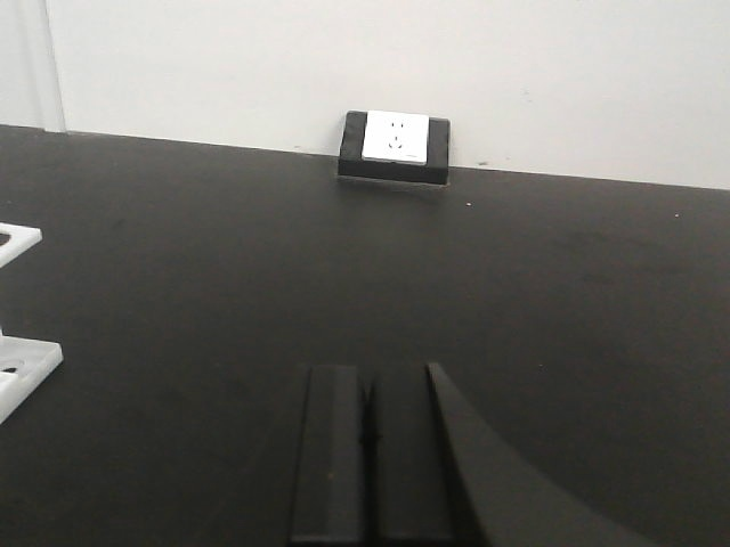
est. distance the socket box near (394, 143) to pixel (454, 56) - 144 mm.
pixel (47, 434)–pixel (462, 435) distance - 307 mm.
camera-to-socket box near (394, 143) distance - 765 mm.
